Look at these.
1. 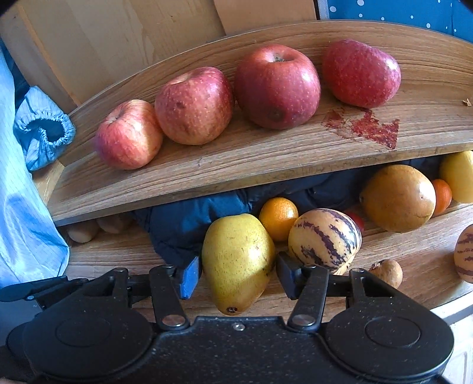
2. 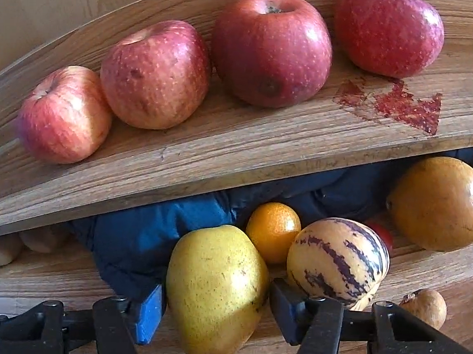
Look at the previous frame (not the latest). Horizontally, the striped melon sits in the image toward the right.
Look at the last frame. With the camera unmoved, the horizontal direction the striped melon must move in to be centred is left.
